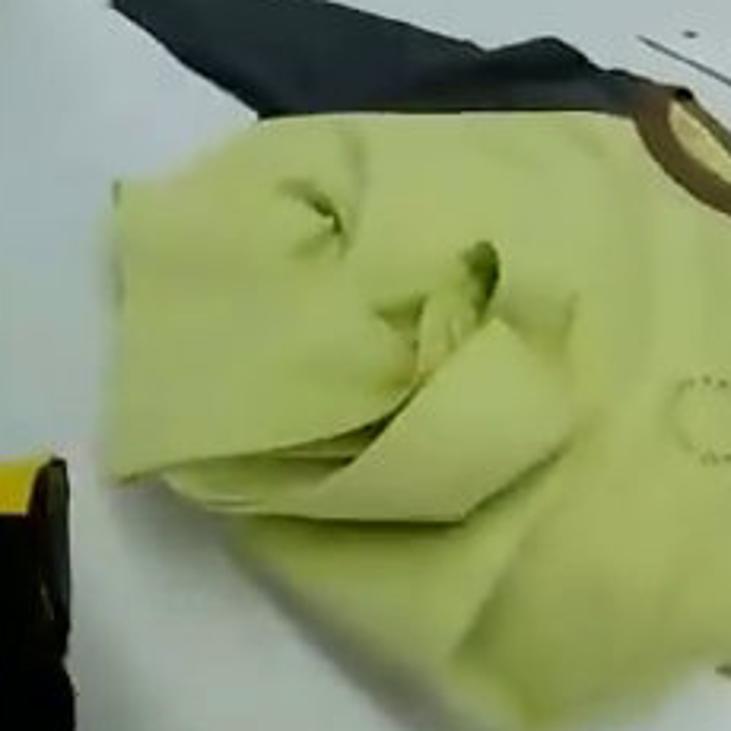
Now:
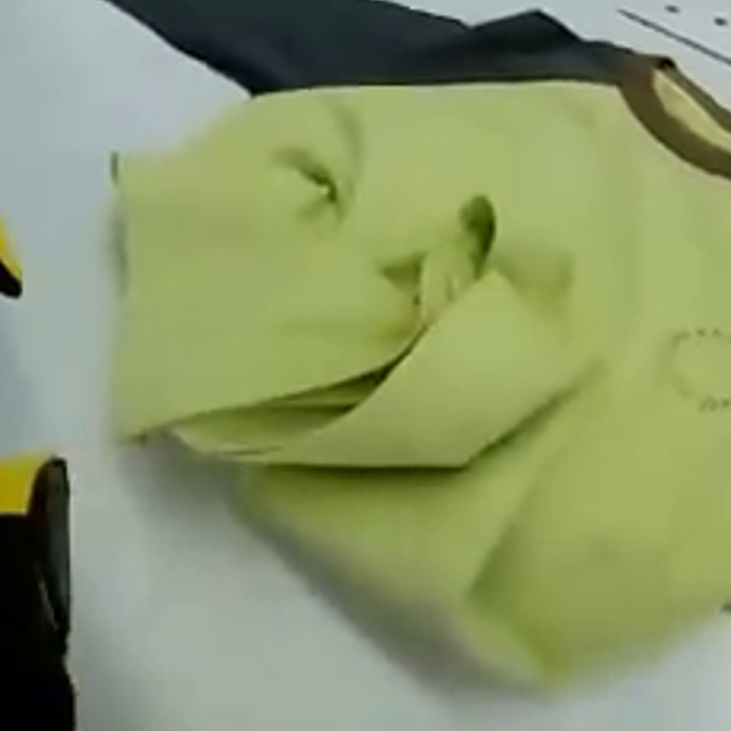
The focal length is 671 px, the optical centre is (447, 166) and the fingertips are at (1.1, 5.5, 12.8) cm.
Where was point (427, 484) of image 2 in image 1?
[421, 538]
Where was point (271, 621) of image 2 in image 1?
[264, 668]
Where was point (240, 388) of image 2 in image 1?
[234, 437]
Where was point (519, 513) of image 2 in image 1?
[513, 567]
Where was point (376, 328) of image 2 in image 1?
[374, 376]
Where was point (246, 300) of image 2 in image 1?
[243, 342]
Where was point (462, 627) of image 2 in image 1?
[450, 684]
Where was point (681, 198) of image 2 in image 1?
[693, 237]
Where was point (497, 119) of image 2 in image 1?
[508, 150]
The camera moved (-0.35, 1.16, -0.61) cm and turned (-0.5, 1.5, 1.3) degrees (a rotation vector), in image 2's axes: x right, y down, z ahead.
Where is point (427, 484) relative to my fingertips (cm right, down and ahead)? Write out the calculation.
Same point in image 1: (421, 538)
Lens distortion: too large to triangulate
Estimated depth ≈ 15.7 cm
Right of the camera ≈ -0.5 cm
Down from the camera ≈ 8.1 cm
From the fingertips = (right, down, depth) − fingertips = (-0.5, 8.1, 15.7) − (1.1, 5.5, 12.8) = (-1.6, 2.6, 2.9) cm
Between the fingers? no
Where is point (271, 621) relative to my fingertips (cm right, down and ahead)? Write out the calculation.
Same point in image 1: (264, 668)
Lens distortion: too large to triangulate
Estimated depth ≈ 14.5 cm
Right of the camera ≈ -4.7 cm
Down from the camera ≈ 12.2 cm
From the fingertips = (right, down, depth) − fingertips = (-4.7, 12.2, 14.5) − (1.1, 5.5, 12.8) = (-5.8, 6.7, 1.7) cm
Between the fingers? no
